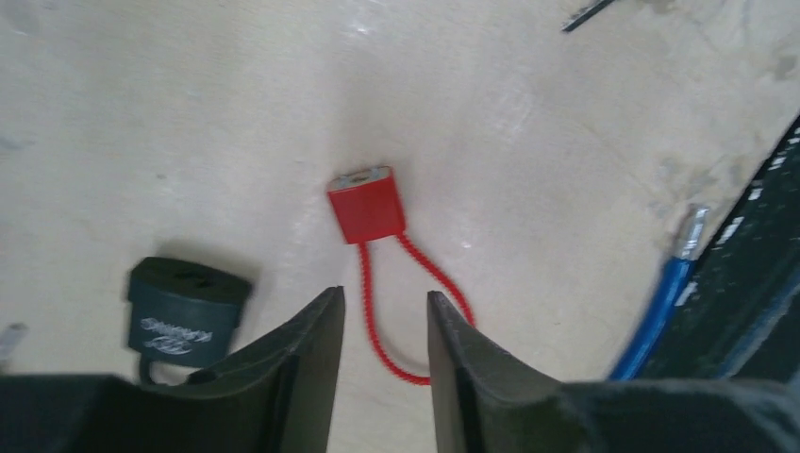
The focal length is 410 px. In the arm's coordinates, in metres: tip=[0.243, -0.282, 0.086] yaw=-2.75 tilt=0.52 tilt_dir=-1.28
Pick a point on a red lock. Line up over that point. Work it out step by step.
Red lock: at (362, 192)
Where the gripper would land: (382, 241)
Error right in the picture ≈ -0.009 m
Error up in the picture ≈ 0.025 m
Picture right, in the arm's axes = (cos(yaw), sin(yaw)) = (cos(-2.75), sin(-2.75)) = (-0.924, -0.382)
Picture up, in the arm's axes = (-sin(yaw), cos(yaw)) = (0.382, -0.924)
Move = error right × picture right + error up × picture up = -0.009 × (-0.924, -0.382) + 0.025 × (0.382, -0.924) = (0.018, -0.020) m
Goal = tip + move = (0.243, -0.282) + (0.018, -0.020) = (0.261, -0.302) m
Length of the move = √(0.018² + (-0.020)²) = 0.027 m
Already lined up (within 0.02 m)? 0.027 ≥ 0.02, so no
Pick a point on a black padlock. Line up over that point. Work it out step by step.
Black padlock: at (187, 297)
Where the gripper would land: (382, 241)
Error right in the picture ≈ -0.095 m
Error up in the picture ≈ -0.025 m
Picture right, in the arm's axes = (cos(yaw), sin(yaw)) = (cos(-2.75), sin(-2.75)) = (-0.924, -0.382)
Picture up, in the arm's axes = (-sin(yaw), cos(yaw)) = (0.382, -0.924)
Move = error right × picture right + error up × picture up = -0.095 × (-0.924, -0.382) + (-0.025) × (0.382, -0.924) = (0.078, 0.059) m
Goal = tip + move = (0.243, -0.282) + (0.078, 0.059) = (0.321, -0.223) m
Length of the move = √(0.078² + 0.059²) = 0.098 m
Already lined up (within 0.02 m)? 0.098 ≥ 0.02, so no
